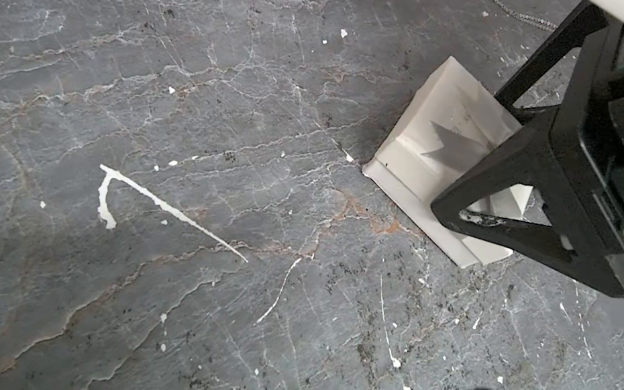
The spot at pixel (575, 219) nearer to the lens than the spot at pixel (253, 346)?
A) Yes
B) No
A)
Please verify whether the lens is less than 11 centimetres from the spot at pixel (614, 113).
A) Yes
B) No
B)
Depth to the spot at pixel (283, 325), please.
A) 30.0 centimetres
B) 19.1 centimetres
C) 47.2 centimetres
B)
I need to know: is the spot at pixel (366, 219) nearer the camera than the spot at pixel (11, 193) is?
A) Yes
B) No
B)
